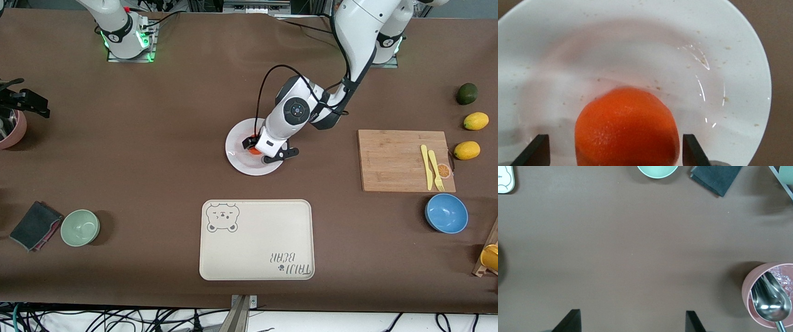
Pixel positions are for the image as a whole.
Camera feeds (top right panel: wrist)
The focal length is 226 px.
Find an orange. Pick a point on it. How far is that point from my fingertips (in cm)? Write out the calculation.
Where the fingertips would meet: at (616, 139), depth ≈ 16.4 cm
Orange: at (627, 136), depth ≈ 13.4 cm
Forward = object depth - fingertip depth = 13.4 - 16.4 = -3.0 cm
Right of the fingertips ≈ 0.8 cm
Down from the fingertips ≈ -1.3 cm
Total distance = √(forward² + right² + down²) = √((-3.0)² + 0.8² + (-1.3)²) = 3.4 cm
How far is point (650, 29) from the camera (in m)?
0.160
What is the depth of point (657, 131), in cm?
14.1
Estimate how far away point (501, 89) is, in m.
0.147
